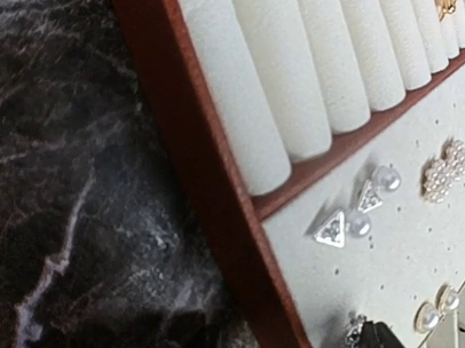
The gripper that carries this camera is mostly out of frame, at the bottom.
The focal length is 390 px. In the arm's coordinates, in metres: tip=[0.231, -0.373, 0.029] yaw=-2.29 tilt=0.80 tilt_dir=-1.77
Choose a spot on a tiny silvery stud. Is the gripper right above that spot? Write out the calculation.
Tiny silvery stud: at (447, 301)
Going straight down, the gripper lands at: (293, 342)
Error right in the image: about 0.067 m
Error up in the image: about -0.012 m, ignoring height (the point only appears above the landing spot because of the viewpoint)
Image right, in the arm's axes = (cos(yaw), sin(yaw)) = (cos(-2.29), sin(-2.29)) = (-0.659, -0.752)
Image up, in the arm's axes = (-sin(yaw), cos(yaw)) = (0.752, -0.659)
Move = error right * image right + error up * image up = 0.067 * (-0.659, -0.752) + (-0.012) * (0.752, -0.659) = (-0.053, -0.042) m
New position = tip + move = (0.231, -0.373) + (-0.053, -0.042) = (0.178, -0.415) m
Distance to move = sqrt((-0.053)^2 + (-0.042)^2) = 0.068 m
Lined up (within 0.02 m)? 0.068 >= 0.02, so no
